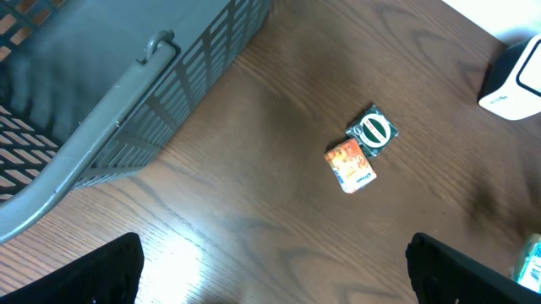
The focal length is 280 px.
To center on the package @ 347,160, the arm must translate right.
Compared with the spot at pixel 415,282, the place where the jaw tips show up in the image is higher.
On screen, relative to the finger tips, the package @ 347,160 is higher.
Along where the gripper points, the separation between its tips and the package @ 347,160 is 0.309 meters.
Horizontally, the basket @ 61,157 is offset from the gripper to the left.
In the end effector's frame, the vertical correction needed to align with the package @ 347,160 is 0.127 meters down.
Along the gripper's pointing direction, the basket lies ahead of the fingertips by 0.075 meters.
